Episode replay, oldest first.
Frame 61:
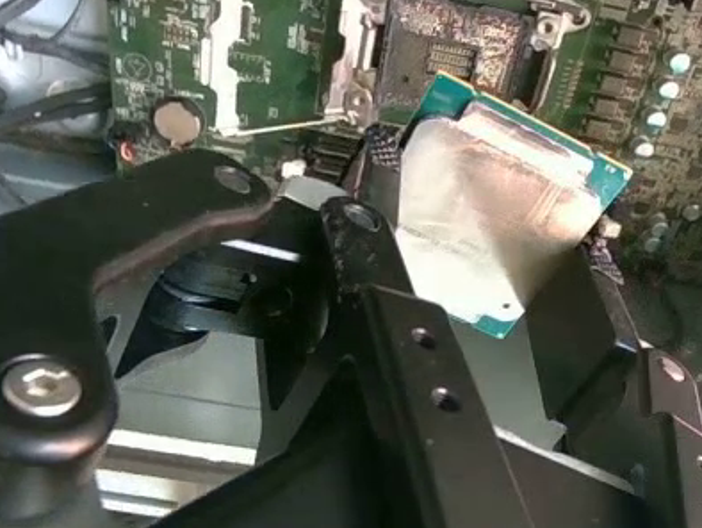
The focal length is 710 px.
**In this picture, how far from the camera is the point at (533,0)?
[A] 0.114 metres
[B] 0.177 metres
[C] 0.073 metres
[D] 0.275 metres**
D

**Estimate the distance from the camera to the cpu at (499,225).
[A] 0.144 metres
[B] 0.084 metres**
A

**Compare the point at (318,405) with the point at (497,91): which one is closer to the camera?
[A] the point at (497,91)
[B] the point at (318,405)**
B

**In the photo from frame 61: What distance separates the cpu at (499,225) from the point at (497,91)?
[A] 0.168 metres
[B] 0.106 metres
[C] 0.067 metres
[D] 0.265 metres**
A

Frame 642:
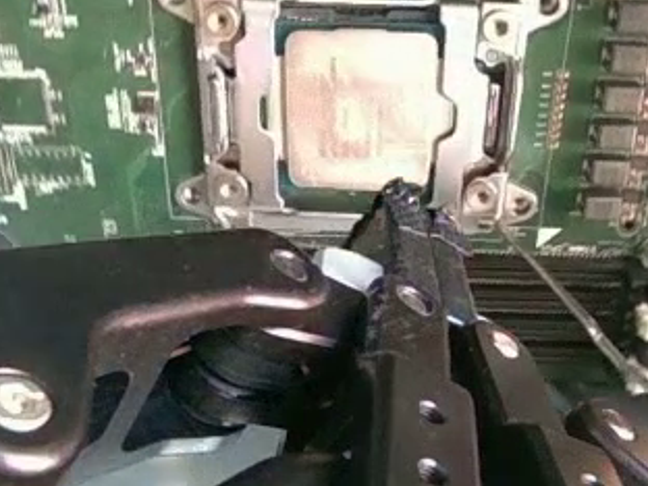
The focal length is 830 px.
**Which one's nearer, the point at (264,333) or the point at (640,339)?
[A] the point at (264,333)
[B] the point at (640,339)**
A

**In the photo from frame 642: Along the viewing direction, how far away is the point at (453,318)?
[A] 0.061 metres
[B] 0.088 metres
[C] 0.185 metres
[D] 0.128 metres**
D

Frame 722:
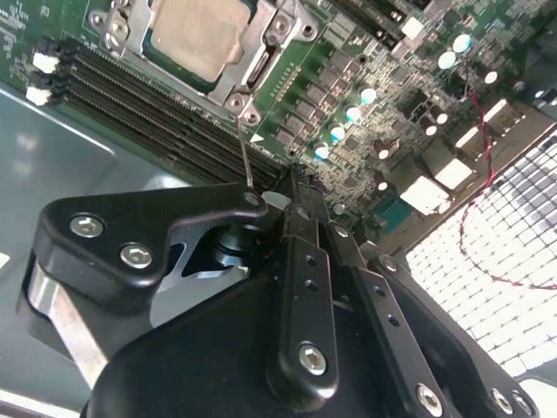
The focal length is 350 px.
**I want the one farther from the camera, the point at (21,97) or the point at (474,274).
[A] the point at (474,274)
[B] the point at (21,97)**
B

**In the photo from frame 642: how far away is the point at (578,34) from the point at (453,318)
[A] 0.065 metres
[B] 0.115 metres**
B

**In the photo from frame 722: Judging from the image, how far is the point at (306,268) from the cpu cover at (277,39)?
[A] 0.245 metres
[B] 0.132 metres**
B

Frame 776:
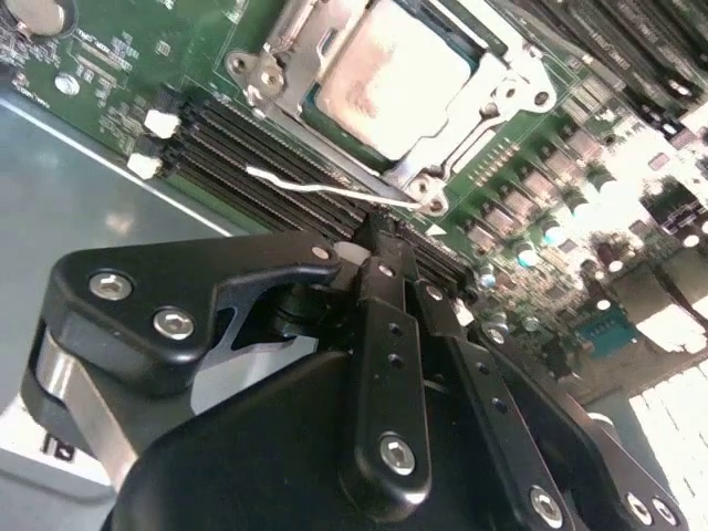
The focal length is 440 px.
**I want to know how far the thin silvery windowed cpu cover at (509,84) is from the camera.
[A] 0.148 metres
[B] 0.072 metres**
A

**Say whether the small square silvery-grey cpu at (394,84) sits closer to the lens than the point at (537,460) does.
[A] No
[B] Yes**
A

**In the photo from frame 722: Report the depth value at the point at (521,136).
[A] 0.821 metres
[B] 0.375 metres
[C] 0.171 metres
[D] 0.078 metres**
C

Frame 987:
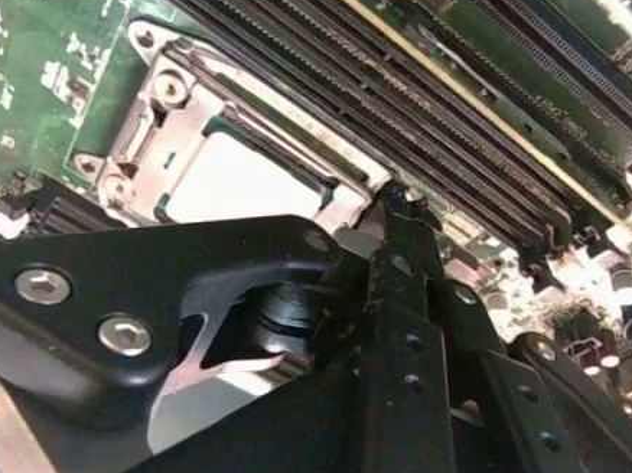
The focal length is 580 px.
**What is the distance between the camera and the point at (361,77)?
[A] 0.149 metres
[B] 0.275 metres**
A

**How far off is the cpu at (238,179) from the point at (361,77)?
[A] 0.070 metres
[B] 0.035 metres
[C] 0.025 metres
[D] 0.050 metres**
D

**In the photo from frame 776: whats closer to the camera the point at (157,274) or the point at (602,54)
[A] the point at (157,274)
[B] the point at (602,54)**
A

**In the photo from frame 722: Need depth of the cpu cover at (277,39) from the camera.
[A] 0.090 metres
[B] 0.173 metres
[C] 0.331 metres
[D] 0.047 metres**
B

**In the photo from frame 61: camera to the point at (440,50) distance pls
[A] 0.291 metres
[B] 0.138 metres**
A

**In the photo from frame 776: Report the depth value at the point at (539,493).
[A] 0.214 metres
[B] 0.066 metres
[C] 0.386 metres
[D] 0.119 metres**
B

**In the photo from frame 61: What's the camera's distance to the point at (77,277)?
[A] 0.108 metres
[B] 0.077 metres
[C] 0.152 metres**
B

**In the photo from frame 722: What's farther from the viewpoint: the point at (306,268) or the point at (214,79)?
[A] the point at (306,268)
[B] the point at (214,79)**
B

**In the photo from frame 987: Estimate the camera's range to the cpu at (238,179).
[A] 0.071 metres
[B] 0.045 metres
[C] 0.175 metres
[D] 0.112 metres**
C

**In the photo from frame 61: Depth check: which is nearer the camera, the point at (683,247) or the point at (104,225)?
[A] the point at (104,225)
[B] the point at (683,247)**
A

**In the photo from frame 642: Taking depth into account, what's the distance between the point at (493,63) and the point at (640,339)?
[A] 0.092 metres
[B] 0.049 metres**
A

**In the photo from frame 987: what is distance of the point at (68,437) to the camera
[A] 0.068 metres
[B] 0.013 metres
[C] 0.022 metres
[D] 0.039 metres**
A

